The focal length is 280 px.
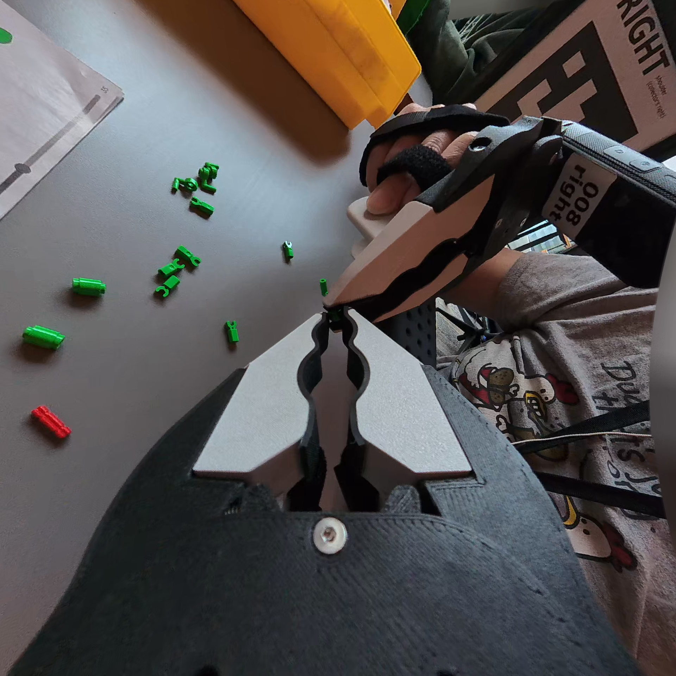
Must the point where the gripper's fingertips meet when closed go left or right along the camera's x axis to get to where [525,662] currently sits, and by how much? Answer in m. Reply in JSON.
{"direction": "right", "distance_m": 0.025}

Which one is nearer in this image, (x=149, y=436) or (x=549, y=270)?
(x=149, y=436)

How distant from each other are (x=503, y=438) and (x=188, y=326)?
16.2 centimetres

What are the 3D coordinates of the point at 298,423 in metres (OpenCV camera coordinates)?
(-0.010, 0.023, 0.076)

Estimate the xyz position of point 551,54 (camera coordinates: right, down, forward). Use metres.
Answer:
(0.287, -0.381, 0.381)

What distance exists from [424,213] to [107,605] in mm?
148

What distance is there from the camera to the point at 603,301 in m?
0.324

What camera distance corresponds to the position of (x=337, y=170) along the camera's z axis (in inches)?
12.80

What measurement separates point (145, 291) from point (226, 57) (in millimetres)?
238

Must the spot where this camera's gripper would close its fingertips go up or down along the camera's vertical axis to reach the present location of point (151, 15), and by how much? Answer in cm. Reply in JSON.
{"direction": "up", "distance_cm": 21.8}

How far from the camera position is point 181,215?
0.180m

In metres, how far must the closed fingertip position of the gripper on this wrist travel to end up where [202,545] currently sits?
0.118

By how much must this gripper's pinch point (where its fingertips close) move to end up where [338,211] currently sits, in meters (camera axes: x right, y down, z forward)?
(0.002, -0.122, 0.152)

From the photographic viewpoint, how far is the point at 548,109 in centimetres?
41.0

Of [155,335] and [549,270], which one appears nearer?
[155,335]

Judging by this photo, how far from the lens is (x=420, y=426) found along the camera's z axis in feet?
0.244

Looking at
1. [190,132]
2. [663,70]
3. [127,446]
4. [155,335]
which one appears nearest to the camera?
[127,446]

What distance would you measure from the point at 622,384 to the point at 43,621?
1.417ft

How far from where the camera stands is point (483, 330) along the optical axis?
189.6 cm

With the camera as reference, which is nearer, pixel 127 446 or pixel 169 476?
pixel 169 476

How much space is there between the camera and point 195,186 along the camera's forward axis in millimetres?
186

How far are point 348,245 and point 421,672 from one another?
0.984 ft

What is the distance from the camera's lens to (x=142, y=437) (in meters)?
0.137

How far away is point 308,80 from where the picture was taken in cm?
32.2

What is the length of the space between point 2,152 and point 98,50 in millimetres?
99

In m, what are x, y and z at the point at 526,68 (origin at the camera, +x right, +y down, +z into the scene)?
(0.265, -0.379, 0.399)

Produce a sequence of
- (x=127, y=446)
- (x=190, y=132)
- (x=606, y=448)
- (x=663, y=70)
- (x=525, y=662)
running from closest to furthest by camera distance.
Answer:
(x=525, y=662) → (x=127, y=446) → (x=190, y=132) → (x=606, y=448) → (x=663, y=70)
